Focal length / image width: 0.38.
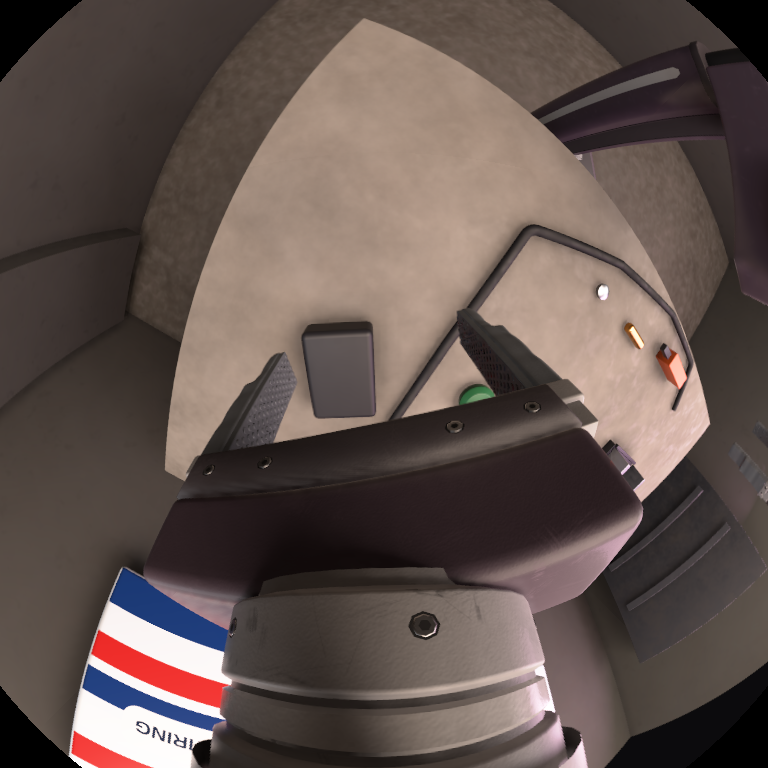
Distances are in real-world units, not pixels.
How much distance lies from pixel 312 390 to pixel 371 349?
0.319 ft

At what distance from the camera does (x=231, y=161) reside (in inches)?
30.13

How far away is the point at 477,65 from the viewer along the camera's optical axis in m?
0.594

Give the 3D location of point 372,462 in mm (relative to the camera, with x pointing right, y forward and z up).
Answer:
(-3, 65, -18)

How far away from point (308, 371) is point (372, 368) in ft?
0.270

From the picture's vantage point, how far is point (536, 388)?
0.073m

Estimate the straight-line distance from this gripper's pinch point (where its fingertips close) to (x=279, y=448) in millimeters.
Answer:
117

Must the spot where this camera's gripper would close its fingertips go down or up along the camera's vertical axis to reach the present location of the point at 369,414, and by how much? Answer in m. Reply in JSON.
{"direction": "down", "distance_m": 0.065}

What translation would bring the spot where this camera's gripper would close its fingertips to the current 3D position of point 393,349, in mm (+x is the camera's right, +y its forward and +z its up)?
(20, 223, 25)

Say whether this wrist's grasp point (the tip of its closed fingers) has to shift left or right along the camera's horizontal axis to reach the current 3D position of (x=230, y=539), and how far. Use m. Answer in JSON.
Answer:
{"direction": "left", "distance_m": 0.026}

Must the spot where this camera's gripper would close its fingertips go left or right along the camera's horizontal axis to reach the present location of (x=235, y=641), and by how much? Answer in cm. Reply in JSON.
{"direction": "left", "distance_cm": 1.6}

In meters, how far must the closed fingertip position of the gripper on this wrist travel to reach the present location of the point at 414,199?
0.239

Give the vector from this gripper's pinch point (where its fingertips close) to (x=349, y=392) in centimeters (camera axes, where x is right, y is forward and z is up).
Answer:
(-3.8, 20.2, -3.4)

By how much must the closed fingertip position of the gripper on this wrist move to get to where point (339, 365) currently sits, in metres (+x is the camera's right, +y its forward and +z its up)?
(-0.049, 0.182, 0.000)

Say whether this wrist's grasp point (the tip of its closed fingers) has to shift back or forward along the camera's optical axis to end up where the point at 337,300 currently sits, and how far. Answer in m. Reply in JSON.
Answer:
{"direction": "forward", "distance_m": 0.185}

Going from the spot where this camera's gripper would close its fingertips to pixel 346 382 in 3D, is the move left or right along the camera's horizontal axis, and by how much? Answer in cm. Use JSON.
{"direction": "left", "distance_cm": 4.1}

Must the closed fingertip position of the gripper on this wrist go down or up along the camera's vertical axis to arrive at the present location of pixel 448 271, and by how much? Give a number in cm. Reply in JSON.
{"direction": "up", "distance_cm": 12.2}

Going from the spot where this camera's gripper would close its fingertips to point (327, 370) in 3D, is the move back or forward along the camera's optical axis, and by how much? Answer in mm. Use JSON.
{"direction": "forward", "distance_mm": 184}

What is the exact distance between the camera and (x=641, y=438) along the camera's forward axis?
1.796ft

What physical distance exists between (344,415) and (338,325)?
0.408 feet
